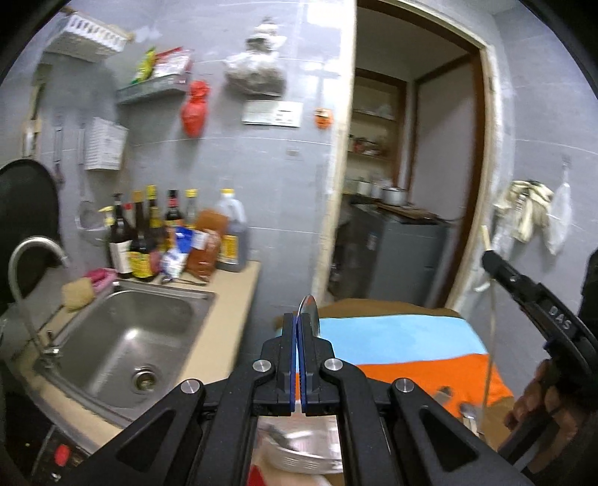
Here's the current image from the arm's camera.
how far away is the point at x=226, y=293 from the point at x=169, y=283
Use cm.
18.2 cm.
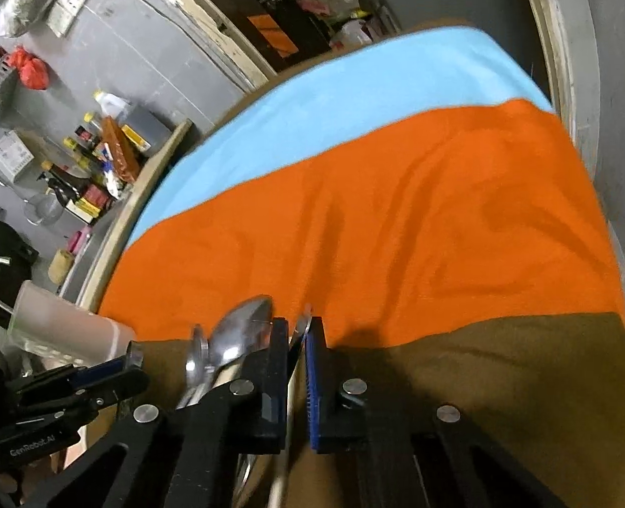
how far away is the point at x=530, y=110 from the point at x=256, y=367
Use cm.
21.1 cm.
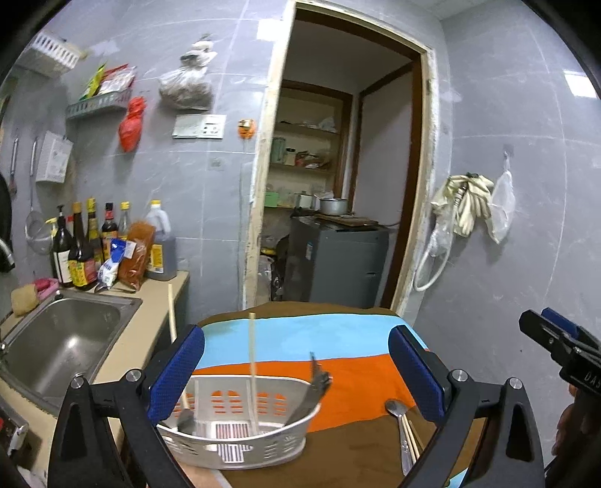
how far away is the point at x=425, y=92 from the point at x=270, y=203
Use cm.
145.1 cm.
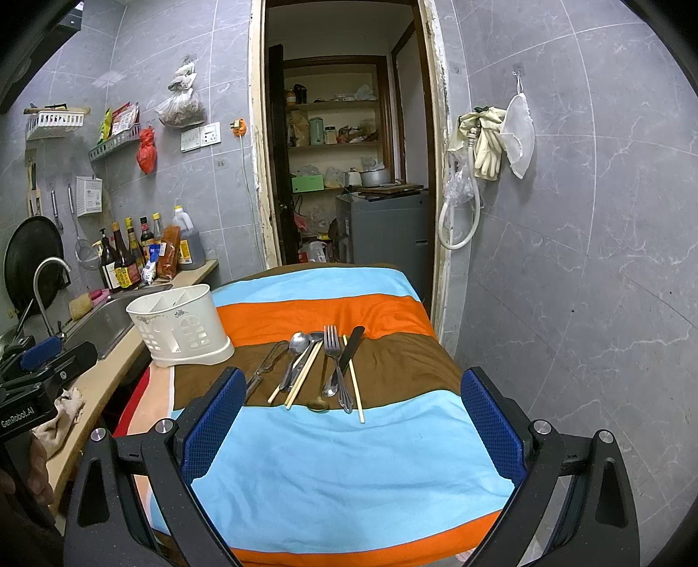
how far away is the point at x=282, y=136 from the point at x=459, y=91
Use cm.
121.2 cm.
